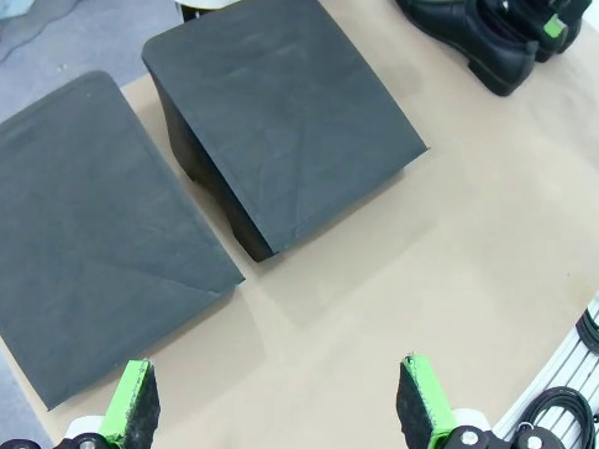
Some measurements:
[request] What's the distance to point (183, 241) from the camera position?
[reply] It's 37.8 centimeters away.
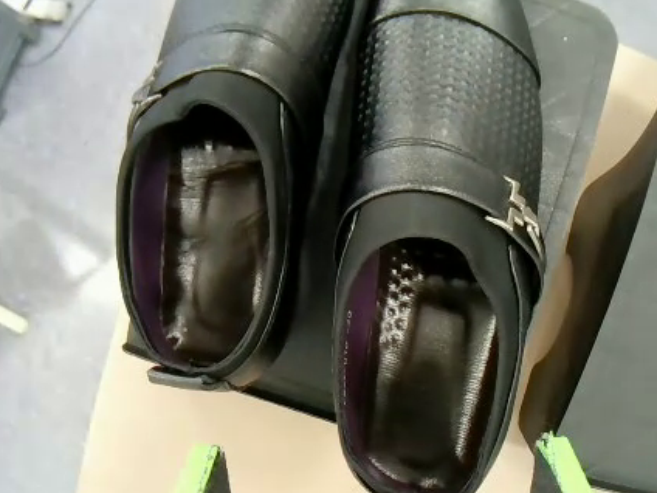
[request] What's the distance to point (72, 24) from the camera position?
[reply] It's 130.6 centimeters away.
